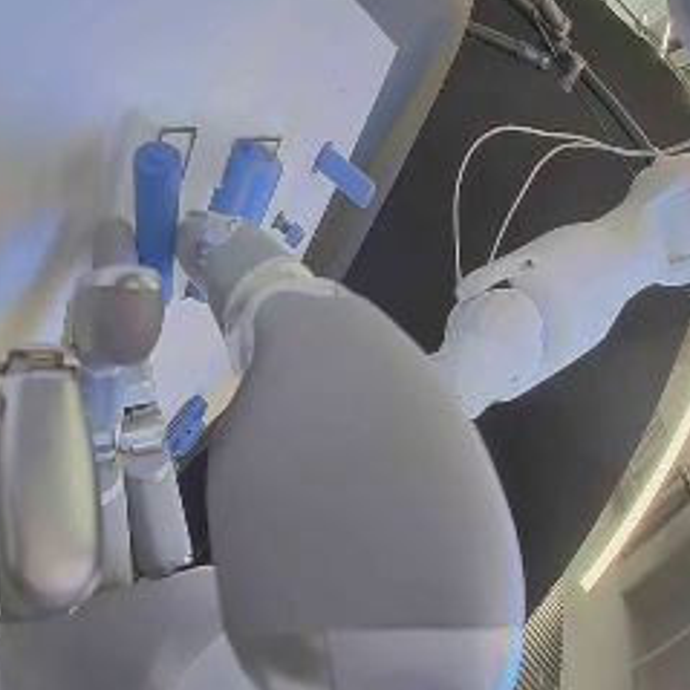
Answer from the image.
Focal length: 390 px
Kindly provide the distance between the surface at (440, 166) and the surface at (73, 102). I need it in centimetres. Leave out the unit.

72.6

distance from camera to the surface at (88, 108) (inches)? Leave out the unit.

3.3

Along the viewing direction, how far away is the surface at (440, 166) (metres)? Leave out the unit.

0.724

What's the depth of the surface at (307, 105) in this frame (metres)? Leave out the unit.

0.212

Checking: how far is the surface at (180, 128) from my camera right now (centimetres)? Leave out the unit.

12.3

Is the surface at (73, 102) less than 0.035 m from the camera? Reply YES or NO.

NO

